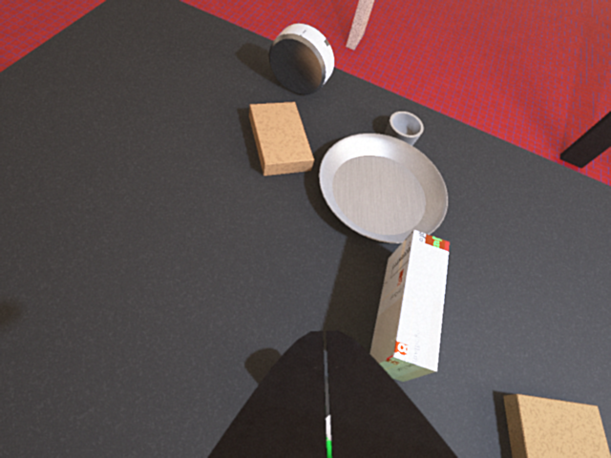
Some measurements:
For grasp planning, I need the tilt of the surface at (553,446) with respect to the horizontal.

0°

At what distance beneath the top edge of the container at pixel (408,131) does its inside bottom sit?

19 millimeters

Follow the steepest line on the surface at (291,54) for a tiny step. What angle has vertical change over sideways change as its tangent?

90°

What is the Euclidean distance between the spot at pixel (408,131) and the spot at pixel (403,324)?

309 millimeters

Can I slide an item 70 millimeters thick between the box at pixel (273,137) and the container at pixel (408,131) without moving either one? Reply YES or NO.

YES

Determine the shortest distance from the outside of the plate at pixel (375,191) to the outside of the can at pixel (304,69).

85 millimeters

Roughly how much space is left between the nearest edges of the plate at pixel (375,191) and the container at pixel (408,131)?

5 millimeters

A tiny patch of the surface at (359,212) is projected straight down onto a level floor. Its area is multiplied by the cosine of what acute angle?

0°

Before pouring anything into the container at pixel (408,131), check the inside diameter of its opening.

41 millimeters

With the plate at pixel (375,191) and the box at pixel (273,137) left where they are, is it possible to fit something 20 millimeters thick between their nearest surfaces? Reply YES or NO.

NO

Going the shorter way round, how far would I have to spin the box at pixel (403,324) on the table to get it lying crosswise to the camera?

73°

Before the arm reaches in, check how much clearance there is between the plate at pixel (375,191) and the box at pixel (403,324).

10 millimeters

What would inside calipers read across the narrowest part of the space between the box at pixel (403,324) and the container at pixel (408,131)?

172 millimeters

